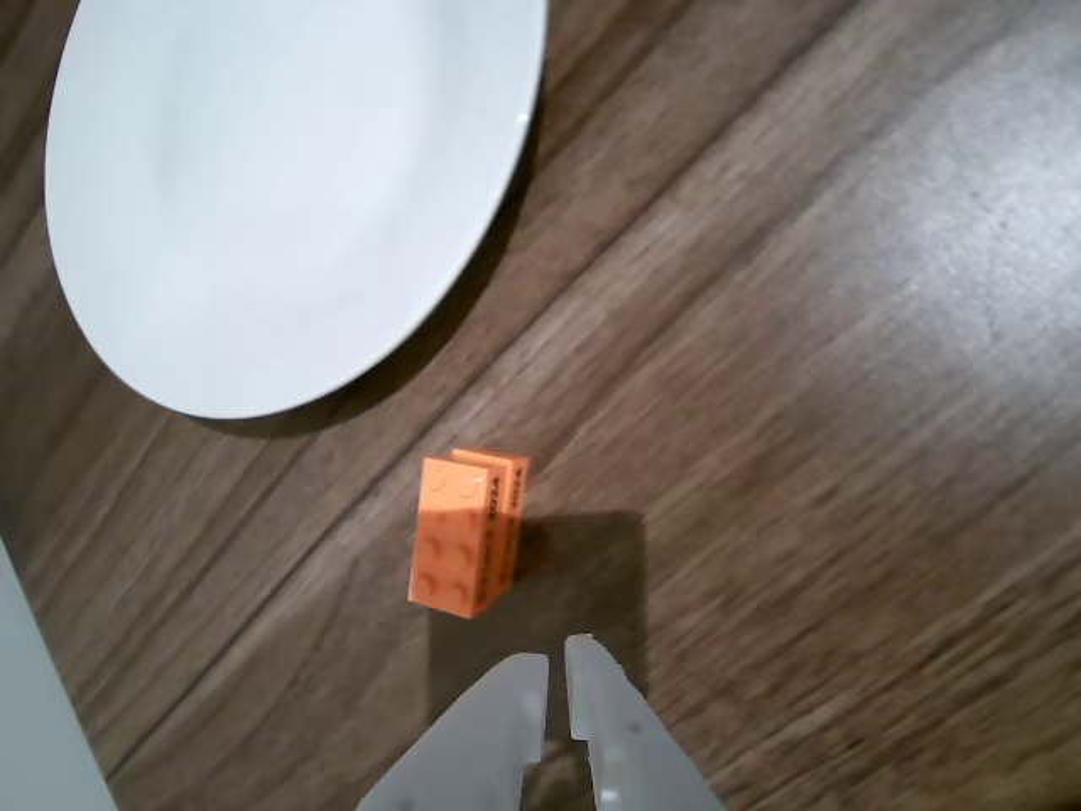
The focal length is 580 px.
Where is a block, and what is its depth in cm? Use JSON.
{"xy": [463, 534], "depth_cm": 13.5}
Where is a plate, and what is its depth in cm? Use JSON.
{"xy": [286, 186], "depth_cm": 18.8}
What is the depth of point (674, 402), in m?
0.138
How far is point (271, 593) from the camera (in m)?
0.195
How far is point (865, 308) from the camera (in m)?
0.122
